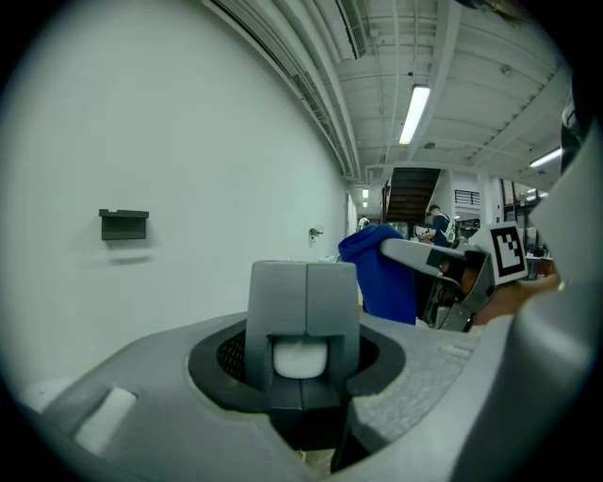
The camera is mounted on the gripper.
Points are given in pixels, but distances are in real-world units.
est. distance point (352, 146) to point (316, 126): 0.73 meters
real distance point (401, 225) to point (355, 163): 2.24 meters
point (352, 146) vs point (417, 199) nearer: Point (352, 146)
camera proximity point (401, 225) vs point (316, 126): Point (316, 126)
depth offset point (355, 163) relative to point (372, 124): 0.91 meters
